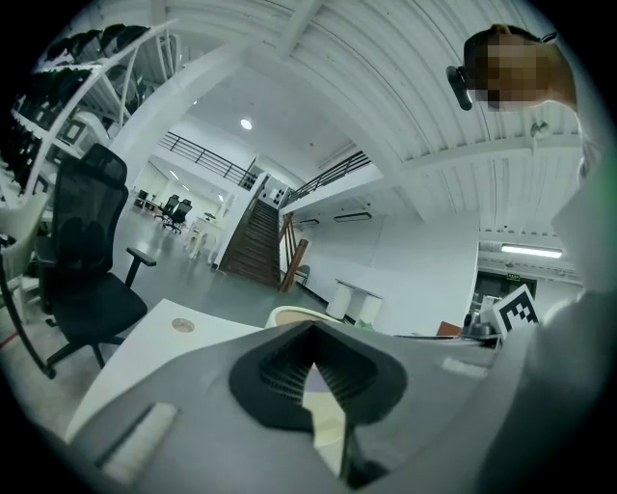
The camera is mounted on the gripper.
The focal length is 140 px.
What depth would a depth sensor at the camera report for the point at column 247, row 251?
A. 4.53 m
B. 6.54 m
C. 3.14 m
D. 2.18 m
C
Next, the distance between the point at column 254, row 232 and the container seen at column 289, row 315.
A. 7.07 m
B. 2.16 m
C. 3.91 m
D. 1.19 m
C
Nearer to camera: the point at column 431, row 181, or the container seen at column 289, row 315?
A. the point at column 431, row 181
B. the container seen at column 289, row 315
B
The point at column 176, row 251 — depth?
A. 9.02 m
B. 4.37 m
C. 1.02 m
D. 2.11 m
D
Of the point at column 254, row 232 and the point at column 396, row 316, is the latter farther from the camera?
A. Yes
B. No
B
